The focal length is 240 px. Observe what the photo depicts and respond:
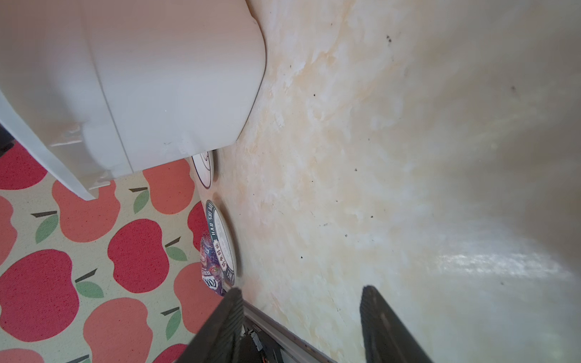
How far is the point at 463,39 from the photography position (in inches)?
3.57

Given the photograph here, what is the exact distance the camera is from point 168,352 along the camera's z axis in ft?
2.307

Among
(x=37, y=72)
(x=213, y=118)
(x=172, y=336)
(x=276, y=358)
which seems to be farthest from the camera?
(x=172, y=336)

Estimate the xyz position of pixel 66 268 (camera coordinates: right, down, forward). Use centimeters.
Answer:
(-55.8, 20.1, 64.2)

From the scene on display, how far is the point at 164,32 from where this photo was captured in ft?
0.573

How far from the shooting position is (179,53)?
181 millimetres

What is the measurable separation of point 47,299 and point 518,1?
35.75 inches

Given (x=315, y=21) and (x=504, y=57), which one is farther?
(x=315, y=21)

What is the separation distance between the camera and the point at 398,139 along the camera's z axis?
12.8cm

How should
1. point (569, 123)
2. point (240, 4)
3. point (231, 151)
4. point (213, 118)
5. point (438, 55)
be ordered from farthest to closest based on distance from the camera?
point (231, 151) → point (213, 118) → point (240, 4) → point (438, 55) → point (569, 123)

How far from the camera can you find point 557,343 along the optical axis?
0.308 feet

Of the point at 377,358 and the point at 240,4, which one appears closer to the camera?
the point at 377,358

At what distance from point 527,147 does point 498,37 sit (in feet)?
0.130

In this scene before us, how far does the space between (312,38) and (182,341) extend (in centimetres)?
82.1

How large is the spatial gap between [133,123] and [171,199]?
62.2cm

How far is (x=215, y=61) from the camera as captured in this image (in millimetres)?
198

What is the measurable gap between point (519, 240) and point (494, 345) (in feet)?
0.180

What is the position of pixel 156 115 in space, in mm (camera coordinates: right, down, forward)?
(-117, -55, 213)

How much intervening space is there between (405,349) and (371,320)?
0.018 metres

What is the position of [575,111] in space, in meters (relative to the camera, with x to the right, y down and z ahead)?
(0.092, -0.021, 0.072)

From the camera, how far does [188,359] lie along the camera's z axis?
0.065 m

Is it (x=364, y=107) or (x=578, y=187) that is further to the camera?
(x=364, y=107)

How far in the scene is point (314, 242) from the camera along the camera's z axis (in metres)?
0.233
